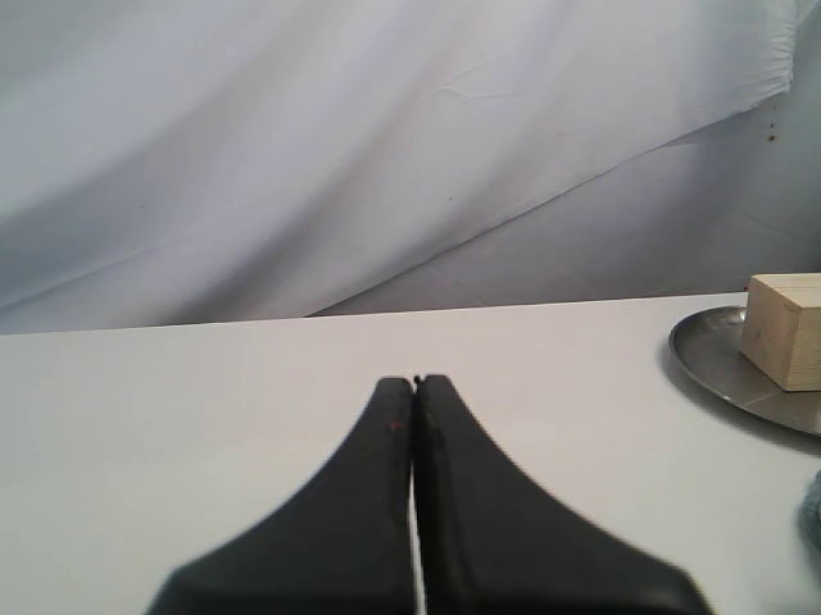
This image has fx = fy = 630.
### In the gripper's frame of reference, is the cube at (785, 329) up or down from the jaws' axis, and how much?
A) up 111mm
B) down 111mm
B)

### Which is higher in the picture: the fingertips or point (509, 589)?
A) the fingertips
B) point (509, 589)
A)

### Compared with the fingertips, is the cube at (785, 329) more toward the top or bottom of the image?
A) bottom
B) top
B)

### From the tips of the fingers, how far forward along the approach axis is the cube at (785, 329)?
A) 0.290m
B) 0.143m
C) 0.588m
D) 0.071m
A)

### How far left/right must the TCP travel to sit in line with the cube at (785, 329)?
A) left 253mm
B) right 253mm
B)

